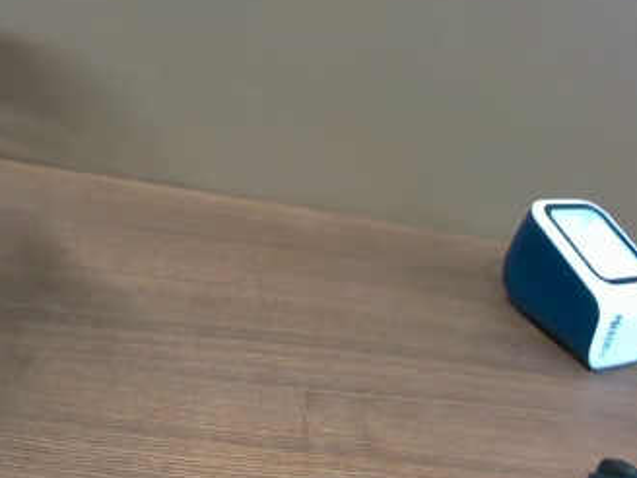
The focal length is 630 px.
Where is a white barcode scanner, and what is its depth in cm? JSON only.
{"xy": [587, 286], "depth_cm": 45.3}
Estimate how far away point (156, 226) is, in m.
0.529
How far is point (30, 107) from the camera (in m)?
0.578
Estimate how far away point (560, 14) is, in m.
0.548
